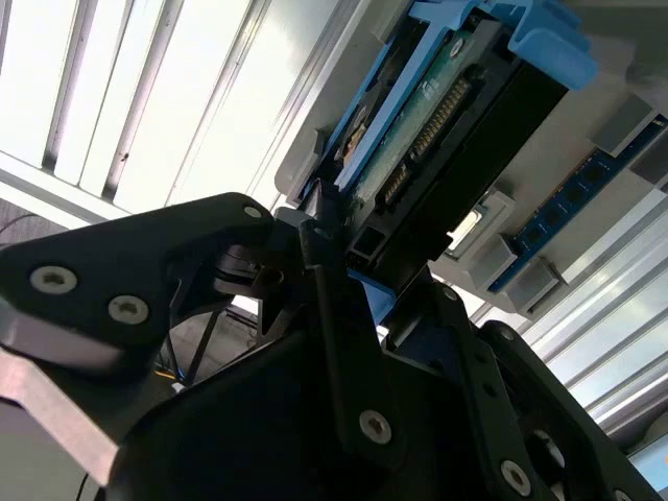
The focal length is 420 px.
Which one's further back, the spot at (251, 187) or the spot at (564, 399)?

The spot at (251, 187).

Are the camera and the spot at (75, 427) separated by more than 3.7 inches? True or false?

False.

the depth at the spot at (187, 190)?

About 10.9 inches.

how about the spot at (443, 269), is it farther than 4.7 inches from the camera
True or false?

True.

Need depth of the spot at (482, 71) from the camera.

About 3.8 inches.

